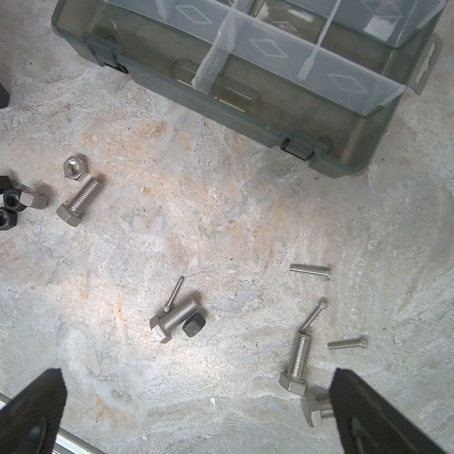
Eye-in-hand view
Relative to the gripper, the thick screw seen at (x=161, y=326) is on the left.
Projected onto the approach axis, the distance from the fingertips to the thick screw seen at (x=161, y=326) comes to 13.6 cm.
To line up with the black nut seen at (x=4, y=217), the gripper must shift left.
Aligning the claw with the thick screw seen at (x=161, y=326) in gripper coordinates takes 3.1 cm to the left and 11.1 cm down.
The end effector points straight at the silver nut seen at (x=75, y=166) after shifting 12.7 cm to the left and 1.0 cm up.
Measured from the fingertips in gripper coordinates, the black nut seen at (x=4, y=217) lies 20.8 cm to the left, 3.8 cm down and 21.5 cm forward.
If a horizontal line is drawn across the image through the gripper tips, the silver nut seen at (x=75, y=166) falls above it.
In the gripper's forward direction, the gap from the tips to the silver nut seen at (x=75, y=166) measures 23.0 cm.
